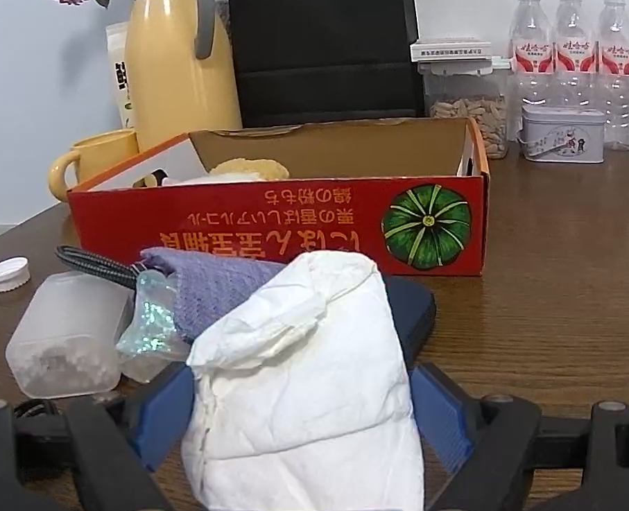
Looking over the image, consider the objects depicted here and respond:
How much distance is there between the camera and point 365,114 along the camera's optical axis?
0.661 m

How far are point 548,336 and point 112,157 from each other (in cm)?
55.4

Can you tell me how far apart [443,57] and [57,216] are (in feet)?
1.666

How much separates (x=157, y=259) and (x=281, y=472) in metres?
0.166

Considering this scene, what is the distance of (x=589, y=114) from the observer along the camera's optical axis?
0.552 meters

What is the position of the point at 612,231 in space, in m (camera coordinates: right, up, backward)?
(0.251, 0.020, -0.384)

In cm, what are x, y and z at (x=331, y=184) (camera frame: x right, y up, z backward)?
(1.1, 4.6, -33.1)

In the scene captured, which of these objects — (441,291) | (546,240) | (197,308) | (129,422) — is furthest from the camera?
(546,240)

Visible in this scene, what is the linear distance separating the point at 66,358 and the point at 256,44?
55.5 centimetres

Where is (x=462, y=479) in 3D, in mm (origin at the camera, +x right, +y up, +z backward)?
(22, -32, -68)

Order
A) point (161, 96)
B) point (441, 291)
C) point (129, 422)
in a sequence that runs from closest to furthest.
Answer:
point (129, 422), point (441, 291), point (161, 96)

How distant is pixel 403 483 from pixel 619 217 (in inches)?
15.46

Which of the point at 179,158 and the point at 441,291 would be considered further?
the point at 179,158

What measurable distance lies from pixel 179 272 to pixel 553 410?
0.182m

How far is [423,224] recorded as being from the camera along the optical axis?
329mm

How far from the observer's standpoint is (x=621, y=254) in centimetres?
34.4

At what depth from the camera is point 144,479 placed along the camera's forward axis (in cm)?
6.6

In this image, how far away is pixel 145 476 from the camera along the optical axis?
0.067 meters

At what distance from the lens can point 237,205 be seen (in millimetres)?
354

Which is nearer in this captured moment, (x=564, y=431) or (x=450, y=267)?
(x=564, y=431)

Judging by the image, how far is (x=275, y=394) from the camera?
0.133m

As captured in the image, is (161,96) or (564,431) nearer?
(564,431)

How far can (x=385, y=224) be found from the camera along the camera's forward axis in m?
0.334
